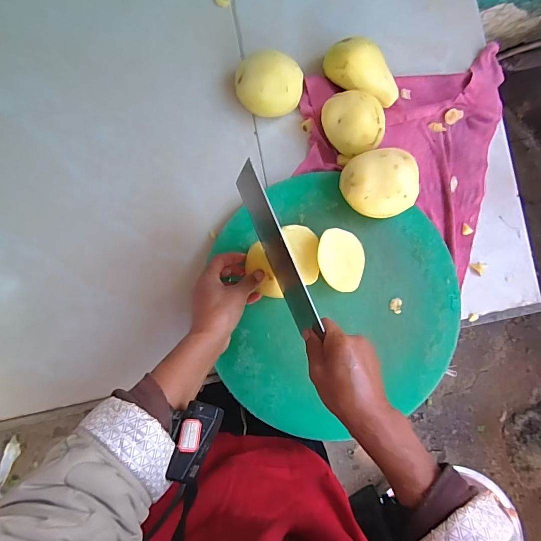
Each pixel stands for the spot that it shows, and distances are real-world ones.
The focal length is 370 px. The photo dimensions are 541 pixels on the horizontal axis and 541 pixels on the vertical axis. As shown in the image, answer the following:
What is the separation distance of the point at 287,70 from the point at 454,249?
0.400 meters

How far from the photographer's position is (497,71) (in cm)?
65.9

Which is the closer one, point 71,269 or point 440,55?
point 71,269

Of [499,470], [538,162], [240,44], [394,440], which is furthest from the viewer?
[538,162]

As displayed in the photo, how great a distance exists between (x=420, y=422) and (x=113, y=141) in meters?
1.292

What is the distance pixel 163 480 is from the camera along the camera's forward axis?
33.2 cm

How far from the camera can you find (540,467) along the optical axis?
1.287 m

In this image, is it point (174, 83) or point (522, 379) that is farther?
point (522, 379)

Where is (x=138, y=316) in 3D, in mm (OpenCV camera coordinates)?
(-206, 72, 584)

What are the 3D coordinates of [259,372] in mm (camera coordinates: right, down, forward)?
(-17, 154, 563)

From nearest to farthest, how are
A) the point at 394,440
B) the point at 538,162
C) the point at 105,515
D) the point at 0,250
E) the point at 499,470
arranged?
the point at 105,515 < the point at 394,440 < the point at 0,250 < the point at 499,470 < the point at 538,162

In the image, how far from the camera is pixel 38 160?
22.39 inches

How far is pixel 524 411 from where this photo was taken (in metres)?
1.348

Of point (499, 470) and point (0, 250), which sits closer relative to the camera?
point (0, 250)

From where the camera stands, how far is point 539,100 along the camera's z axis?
1522 millimetres

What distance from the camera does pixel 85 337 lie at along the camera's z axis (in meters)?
0.574

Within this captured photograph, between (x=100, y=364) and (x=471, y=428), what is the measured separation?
1.319 metres

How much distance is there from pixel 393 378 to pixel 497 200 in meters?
0.368

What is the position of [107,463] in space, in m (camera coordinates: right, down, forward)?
(-0.131, 0.155, 0.300)

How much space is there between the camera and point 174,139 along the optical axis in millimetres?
591

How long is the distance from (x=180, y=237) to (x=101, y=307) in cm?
16.4

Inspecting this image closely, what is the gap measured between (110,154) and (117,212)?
0.298ft

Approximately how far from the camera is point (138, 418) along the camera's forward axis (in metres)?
0.322
